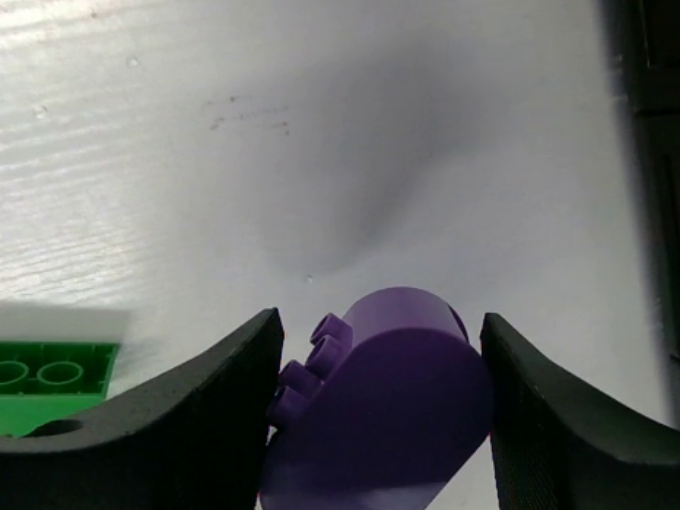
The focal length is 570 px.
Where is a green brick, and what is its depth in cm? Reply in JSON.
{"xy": [2, 387], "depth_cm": 17.6}
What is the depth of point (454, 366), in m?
0.121
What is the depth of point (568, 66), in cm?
21.7
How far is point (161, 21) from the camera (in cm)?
17.1
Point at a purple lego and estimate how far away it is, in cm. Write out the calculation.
Position in the image: (384, 412)
Endpoints: (300, 364), (441, 487)
Apparent size = √((441 - 300)² + (487 - 364)²) = 187 px
Physical size ≈ 4.3 cm
Distance = focal length × physical size / apparent size = 570 × 4.3 / 187 = 13.1 cm
